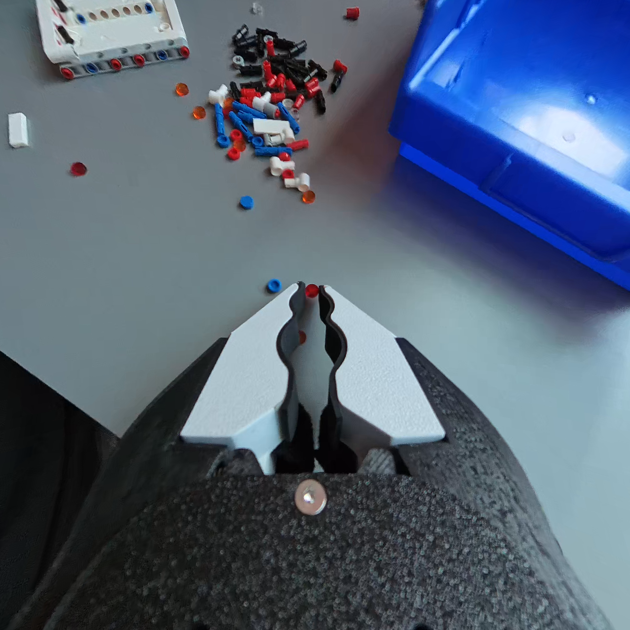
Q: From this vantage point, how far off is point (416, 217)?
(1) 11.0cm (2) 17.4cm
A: (2) 17.4cm
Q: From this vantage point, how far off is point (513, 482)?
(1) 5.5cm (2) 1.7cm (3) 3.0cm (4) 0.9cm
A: (1) 5.5cm
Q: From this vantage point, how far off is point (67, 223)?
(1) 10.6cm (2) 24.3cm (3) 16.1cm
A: (3) 16.1cm
